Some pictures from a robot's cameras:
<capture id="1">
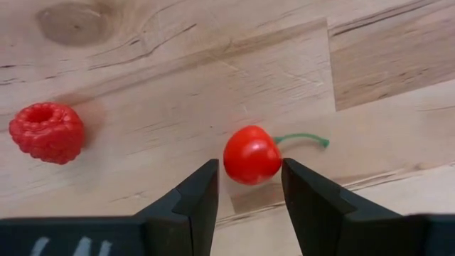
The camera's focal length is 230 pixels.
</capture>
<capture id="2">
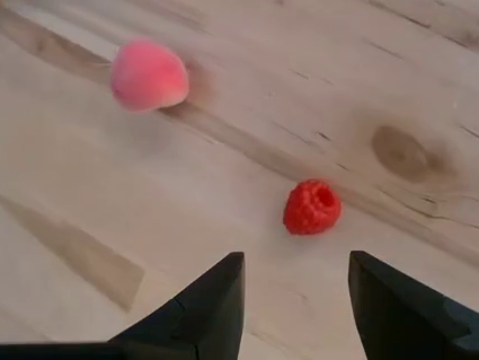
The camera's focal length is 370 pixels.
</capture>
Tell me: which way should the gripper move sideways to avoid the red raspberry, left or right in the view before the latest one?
Right
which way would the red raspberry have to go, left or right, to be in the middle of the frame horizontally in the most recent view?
Left
